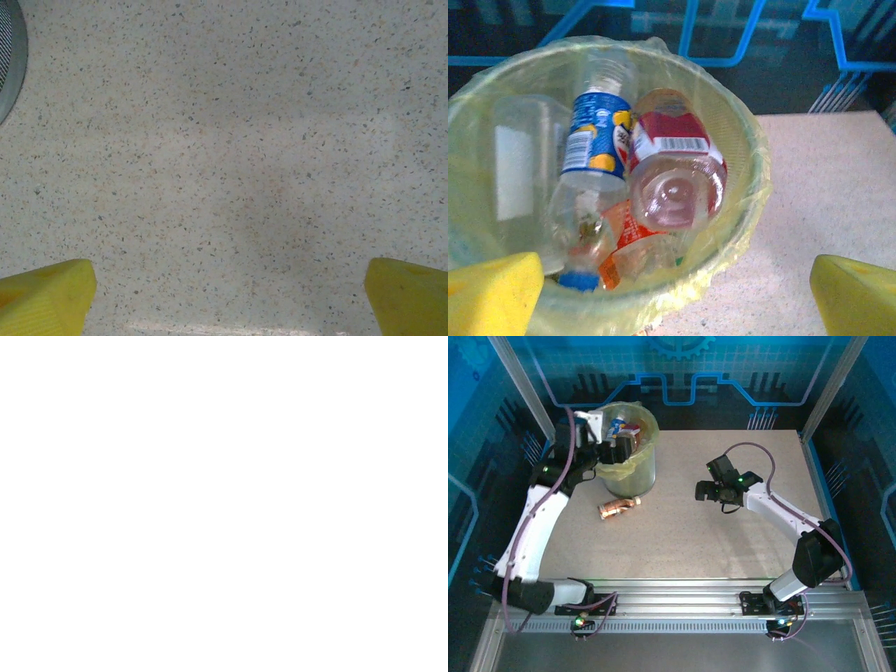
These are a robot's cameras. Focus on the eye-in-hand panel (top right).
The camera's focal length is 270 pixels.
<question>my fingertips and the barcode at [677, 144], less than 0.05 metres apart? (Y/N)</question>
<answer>N</answer>
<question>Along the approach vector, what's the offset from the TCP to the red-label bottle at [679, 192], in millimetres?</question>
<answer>The red-label bottle at [679, 192]: 89 millimetres.</answer>
